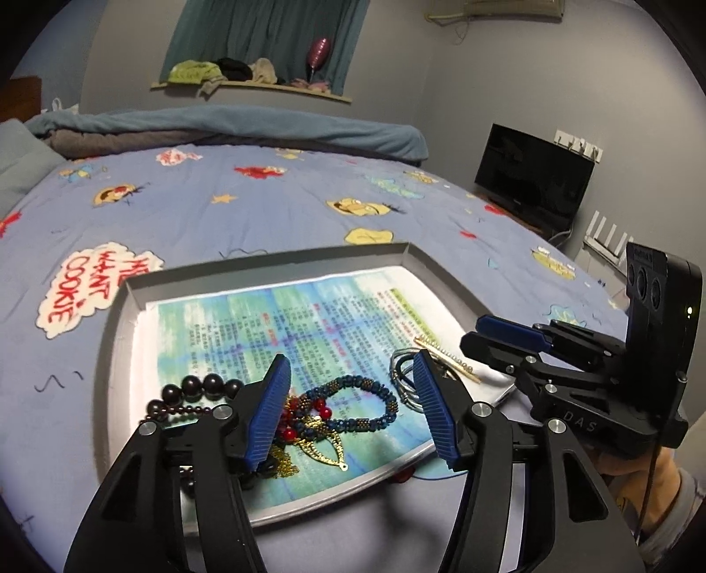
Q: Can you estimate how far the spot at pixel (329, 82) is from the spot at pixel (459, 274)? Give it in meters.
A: 2.310
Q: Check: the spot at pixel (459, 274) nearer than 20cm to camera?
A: No.
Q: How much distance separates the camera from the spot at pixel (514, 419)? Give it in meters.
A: 0.172
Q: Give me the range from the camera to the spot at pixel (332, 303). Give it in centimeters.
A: 24.2
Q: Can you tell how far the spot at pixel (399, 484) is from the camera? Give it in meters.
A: 0.126
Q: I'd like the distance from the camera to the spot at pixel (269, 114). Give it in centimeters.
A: 85.0
